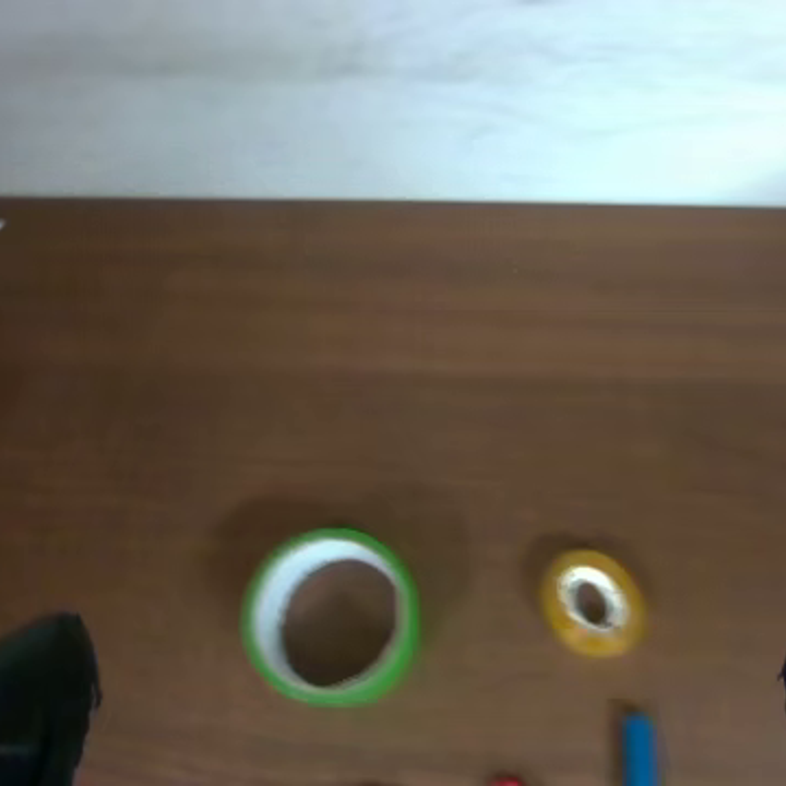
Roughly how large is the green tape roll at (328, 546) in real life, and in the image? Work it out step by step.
Real size ≈ 9.0 cm
Endpoints: (330, 529), (330, 706)
Size in the image = 706 − 529 = 177 px
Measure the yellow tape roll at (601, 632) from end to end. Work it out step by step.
Real size ≈ 6.1 cm
Endpoints: (551, 563), (632, 644)
Size in the image = √((632 − 551)² + (644 − 563)²) = 115 px
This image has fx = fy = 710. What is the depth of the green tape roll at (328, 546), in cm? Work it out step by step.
Distance from the camera = focal length × real size / size in the image = 710 × 9.0 / 177 = 36.1 cm
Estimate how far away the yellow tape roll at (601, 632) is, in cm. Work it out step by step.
Distance from the camera = focal length × real size / size in the image = 710 × 6.1 / 115 = 37.7 cm
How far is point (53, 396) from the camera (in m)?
0.495
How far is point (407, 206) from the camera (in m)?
0.556
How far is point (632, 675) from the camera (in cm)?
40.0
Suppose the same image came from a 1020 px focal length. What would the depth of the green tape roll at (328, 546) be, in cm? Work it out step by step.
Distance from the camera = focal length × real size / size in the image = 1020 × 9.0 / 177 = 51.9 cm
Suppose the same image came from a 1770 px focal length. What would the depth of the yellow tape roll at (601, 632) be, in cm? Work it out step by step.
Distance from the camera = focal length × real size / size in the image = 1770 × 6.1 / 115 = 93.9 cm
